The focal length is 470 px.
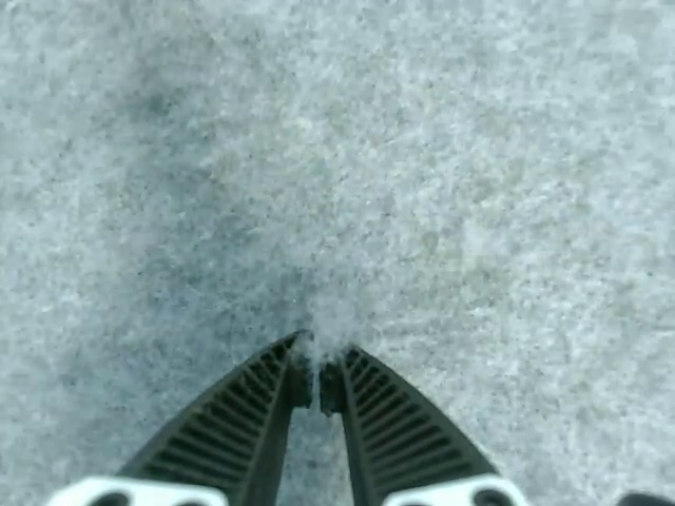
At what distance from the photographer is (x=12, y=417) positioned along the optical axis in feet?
0.493

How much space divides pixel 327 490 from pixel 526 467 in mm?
54

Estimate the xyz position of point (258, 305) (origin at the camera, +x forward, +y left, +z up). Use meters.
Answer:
(0.143, 0.028, -0.016)

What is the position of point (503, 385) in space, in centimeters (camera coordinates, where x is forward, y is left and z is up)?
(13.0, -4.2, -3.6)

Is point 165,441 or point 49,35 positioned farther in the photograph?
point 49,35

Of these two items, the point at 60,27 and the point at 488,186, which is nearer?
the point at 488,186

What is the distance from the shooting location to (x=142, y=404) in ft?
0.474

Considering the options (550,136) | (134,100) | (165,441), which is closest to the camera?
(165,441)

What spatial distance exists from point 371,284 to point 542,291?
47 millimetres

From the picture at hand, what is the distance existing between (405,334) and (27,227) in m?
0.128

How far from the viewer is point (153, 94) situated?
157 mm

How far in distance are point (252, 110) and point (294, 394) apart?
89 millimetres

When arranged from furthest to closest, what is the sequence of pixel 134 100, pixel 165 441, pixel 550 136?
pixel 134 100 → pixel 550 136 → pixel 165 441

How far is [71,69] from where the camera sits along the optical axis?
0.163m

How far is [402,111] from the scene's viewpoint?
144 millimetres

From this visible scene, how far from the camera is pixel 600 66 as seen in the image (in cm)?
13.7

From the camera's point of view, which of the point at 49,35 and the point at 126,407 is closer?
the point at 126,407

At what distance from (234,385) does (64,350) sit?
3.16 inches

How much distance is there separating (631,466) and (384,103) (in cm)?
12.0

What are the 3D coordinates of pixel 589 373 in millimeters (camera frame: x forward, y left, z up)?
(127, -63, -32)

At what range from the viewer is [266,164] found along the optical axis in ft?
0.486

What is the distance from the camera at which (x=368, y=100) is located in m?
0.146

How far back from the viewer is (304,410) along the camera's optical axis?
0.448 ft
